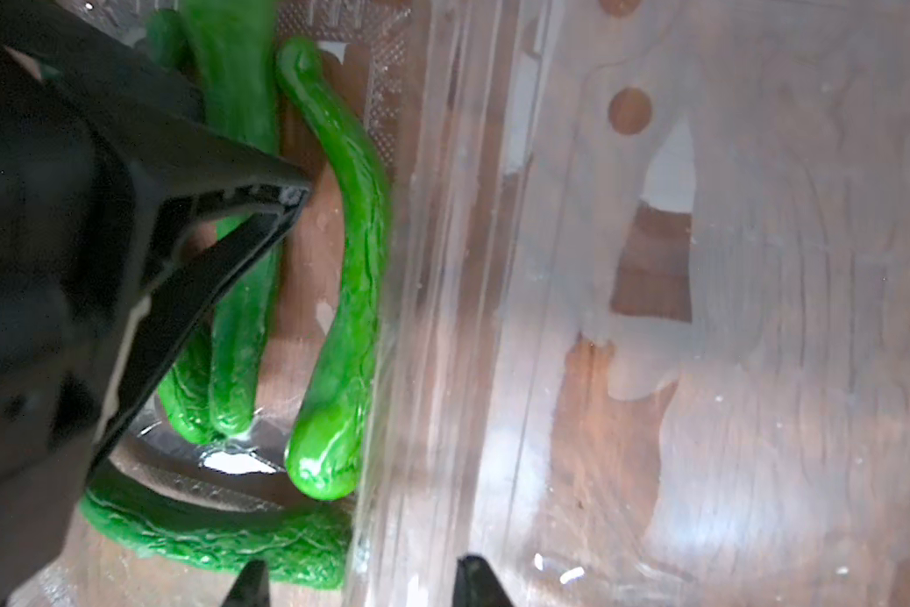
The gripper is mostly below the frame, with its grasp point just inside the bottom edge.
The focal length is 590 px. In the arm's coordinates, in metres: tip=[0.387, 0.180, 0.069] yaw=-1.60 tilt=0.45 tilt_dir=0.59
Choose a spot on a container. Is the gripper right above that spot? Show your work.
Container: pixel (763, 65)
Going straight down, the gripper lands at: (442, 462)
Error right in the image ≈ 0.063 m
Error up in the image ≈ 0.087 m
Image right, in the arm's axes = (cos(yaw), sin(yaw)) = (cos(-1.60), sin(-1.60)) = (-0.029, -1.000)
Image up, in the arm's axes = (-sin(yaw), cos(yaw)) = (1.000, -0.029)
Move = error right · image right + error up · image up = 0.063 · (-0.029, -1.000) + 0.087 · (1.000, -0.029) = (0.085, -0.066) m
Goal = tip + move = (0.387, 0.180) + (0.085, -0.066) = (0.472, 0.114) m
Length of the move = √(0.085² + (-0.066)²) = 0.108 m
Lined up (within 0.02 m)? 0.108 ≥ 0.02, so no
